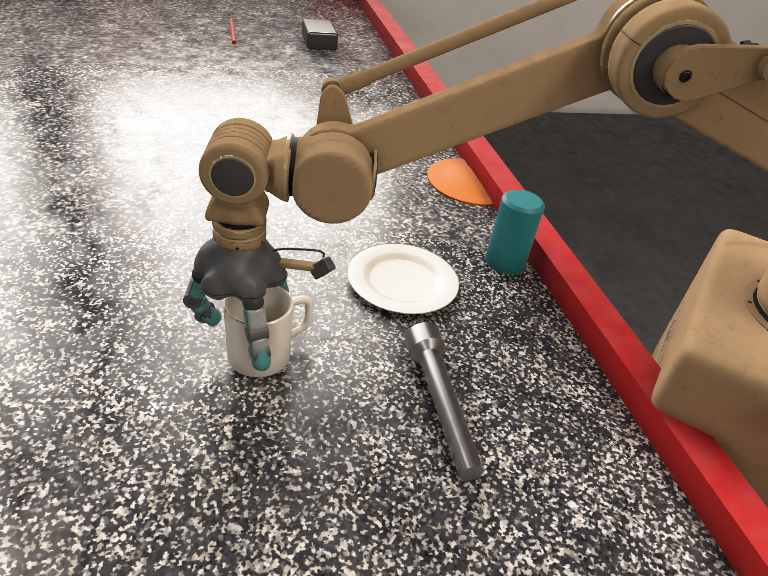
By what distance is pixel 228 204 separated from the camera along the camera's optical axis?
648 millimetres

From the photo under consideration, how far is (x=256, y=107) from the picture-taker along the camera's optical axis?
56.53 inches

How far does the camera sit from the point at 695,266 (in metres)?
2.636

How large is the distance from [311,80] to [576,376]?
3.585 feet

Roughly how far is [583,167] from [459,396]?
107.51 inches

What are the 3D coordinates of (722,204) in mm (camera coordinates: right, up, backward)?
(1716, 423, -3122)

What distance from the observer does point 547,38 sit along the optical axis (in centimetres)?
349.2

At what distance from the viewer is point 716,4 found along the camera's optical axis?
3595 millimetres

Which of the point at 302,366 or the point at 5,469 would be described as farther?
the point at 302,366

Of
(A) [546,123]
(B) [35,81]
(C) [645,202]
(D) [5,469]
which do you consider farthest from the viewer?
(A) [546,123]

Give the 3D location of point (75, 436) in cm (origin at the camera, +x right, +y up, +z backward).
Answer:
(-34.9, -16.8, -69.7)

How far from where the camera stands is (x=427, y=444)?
750mm

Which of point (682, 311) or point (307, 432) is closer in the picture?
point (307, 432)

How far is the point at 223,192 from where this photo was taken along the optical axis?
2.061 ft

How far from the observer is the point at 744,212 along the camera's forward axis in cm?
308.4

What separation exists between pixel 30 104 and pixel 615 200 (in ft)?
8.331

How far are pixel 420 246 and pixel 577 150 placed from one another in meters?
2.635

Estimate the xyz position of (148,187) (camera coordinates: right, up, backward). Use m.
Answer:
(-0.426, 0.182, -1.115)

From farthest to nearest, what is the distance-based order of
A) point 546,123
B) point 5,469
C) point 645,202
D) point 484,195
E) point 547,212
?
point 546,123
point 645,202
point 547,212
point 484,195
point 5,469

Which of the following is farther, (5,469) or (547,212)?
(547,212)

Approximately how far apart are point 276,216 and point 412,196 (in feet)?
0.909

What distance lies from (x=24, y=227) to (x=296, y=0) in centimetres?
151.5

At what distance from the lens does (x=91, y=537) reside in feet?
2.005
